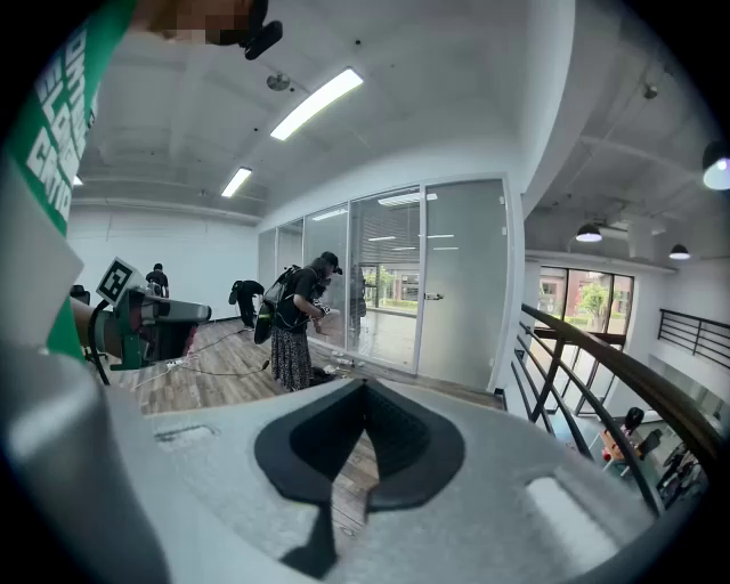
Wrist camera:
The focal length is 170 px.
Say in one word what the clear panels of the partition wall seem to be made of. Glass
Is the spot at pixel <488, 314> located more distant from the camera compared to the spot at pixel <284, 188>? no
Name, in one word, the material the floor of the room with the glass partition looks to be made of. Wood
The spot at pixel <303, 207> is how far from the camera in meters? 2.88 m
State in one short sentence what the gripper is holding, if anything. The gripper isn't holding anything.
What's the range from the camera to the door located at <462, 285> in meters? 1.67 m
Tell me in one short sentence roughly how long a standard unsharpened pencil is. A standard unsharpened pencil is about 19 centimetres long.
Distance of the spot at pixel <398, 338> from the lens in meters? 2.09 m
